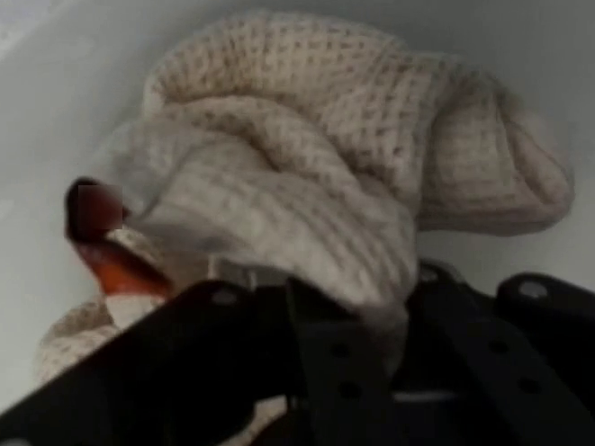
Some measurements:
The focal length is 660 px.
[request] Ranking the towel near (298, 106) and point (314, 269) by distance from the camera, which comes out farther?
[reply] The towel near (298, 106).
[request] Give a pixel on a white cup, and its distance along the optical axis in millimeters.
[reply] No white cup in view, so I can't say.
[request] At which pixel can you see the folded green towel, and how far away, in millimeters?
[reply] I don't see any folded green towel in this image.
